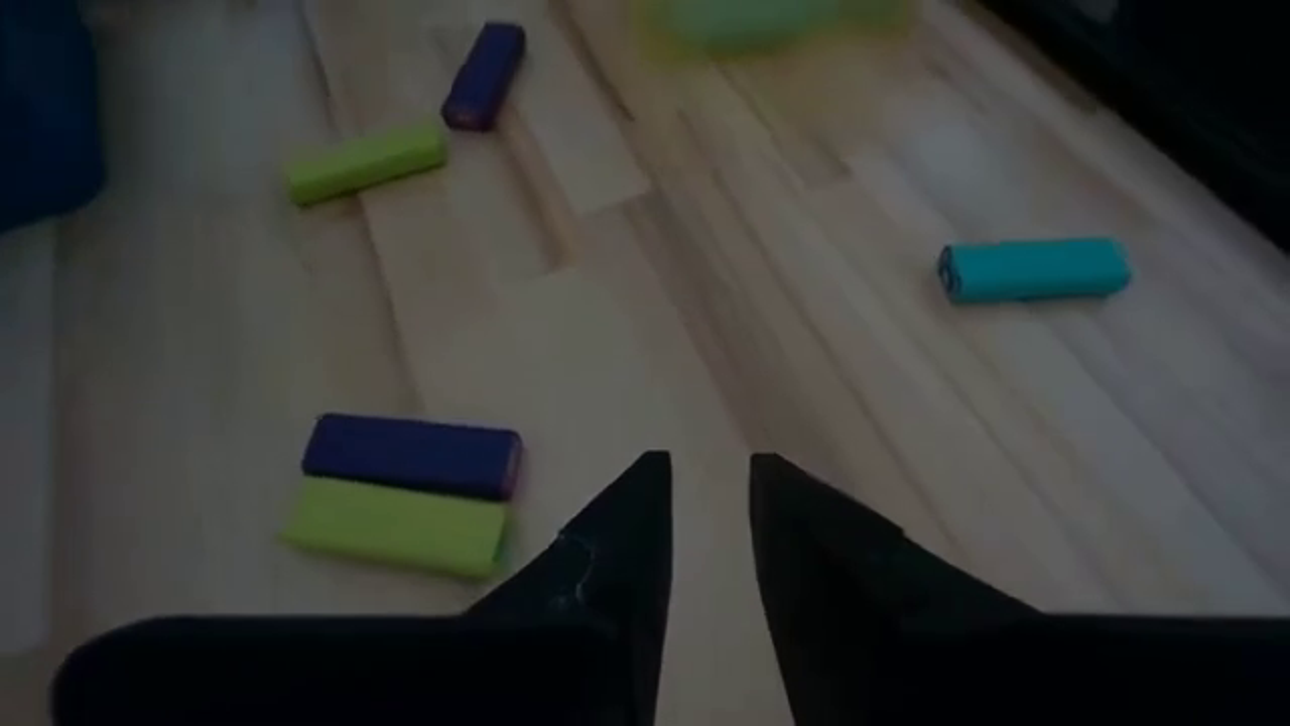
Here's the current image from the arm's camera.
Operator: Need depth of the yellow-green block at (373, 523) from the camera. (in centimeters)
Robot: The camera is 22.4 centimeters from the yellow-green block at (373, 523).
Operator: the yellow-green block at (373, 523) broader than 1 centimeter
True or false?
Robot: true
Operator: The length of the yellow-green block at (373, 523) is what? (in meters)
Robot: Estimated 0.074 meters.
